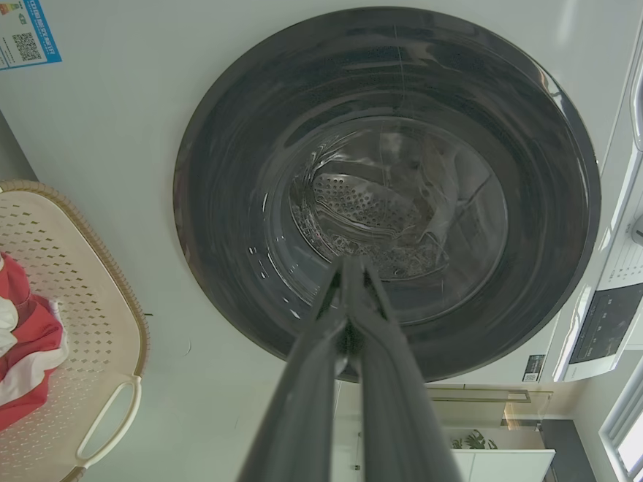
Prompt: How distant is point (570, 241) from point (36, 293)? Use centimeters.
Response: 66.0 cm

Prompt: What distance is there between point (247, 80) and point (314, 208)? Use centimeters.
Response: 17.8 cm

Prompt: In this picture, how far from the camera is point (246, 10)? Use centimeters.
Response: 35.3 cm

